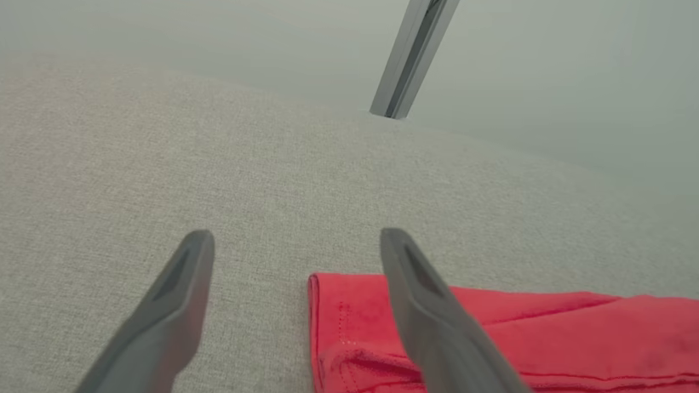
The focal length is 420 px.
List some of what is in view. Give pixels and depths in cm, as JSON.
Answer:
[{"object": "garment", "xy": [569, 364], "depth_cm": 23.8}]

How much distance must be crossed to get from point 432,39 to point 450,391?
2.440 ft

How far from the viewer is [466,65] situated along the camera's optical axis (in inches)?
30.17

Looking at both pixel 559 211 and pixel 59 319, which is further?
pixel 559 211

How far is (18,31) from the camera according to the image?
685 millimetres

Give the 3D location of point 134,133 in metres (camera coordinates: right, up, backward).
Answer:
(-0.171, 0.051, -0.317)

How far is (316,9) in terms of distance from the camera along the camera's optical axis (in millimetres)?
688

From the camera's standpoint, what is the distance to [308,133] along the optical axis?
0.394 metres

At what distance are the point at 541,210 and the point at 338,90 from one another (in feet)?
1.557

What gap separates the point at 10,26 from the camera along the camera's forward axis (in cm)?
67.9

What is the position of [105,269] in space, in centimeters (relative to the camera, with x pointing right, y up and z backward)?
(-13.3, -4.0, -21.4)

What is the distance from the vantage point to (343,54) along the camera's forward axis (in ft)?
2.413

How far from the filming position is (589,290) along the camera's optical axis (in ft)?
1.048

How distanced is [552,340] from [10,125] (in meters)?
0.397

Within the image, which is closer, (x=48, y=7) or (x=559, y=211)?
(x=559, y=211)

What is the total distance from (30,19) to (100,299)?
2.419ft

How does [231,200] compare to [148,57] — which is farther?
[148,57]

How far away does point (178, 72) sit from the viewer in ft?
1.448
